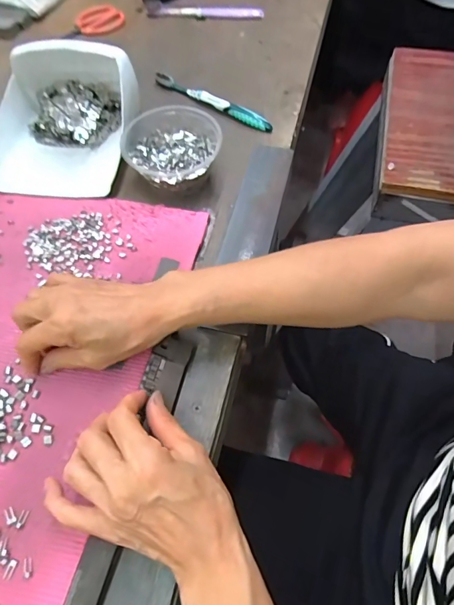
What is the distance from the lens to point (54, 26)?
0.650 m

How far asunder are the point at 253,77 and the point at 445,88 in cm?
28.4

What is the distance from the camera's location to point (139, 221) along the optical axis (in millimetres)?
437

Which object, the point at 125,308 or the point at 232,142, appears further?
the point at 232,142

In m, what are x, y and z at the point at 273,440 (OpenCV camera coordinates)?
(0.116, 0.340, 1.013)

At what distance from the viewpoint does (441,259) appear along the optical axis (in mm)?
293

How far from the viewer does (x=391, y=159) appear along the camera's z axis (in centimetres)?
53.0

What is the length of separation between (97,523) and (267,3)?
0.746 m

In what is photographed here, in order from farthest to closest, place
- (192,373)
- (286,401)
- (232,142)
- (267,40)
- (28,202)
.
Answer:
(286,401), (267,40), (232,142), (28,202), (192,373)

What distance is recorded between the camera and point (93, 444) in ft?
0.924

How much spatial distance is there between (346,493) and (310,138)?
1246 millimetres

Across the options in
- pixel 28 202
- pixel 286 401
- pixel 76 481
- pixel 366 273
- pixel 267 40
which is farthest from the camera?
pixel 286 401

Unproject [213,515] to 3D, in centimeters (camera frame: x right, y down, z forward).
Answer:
(-0.9, 13.7, 26.5)

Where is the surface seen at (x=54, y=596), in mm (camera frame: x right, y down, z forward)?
(-118, 201, 280)

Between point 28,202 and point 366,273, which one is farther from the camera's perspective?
point 28,202

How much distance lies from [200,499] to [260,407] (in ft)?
2.597

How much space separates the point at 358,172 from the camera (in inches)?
33.26

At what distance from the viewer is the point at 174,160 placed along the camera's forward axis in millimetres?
461

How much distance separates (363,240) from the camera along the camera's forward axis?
0.325 m

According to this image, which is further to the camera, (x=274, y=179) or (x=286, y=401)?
(x=286, y=401)

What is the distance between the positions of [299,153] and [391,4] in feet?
1.748

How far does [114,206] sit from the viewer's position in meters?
0.445

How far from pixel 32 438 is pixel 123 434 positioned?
0.110 meters
